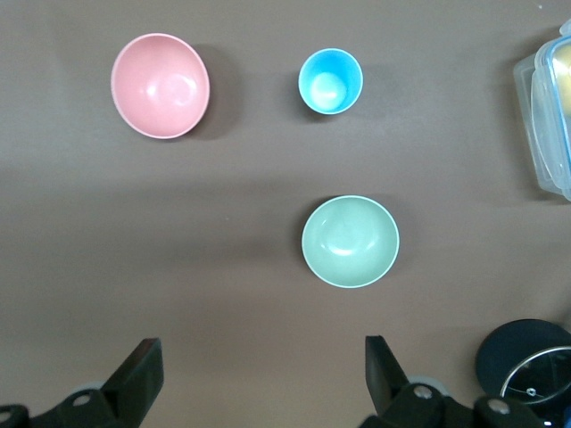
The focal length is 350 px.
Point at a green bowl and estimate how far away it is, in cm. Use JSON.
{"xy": [350, 238], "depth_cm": 52.8}
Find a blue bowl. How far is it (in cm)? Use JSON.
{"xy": [330, 82], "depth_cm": 48.5}
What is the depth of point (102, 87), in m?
0.516
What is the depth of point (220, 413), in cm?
61.7
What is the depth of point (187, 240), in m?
0.555
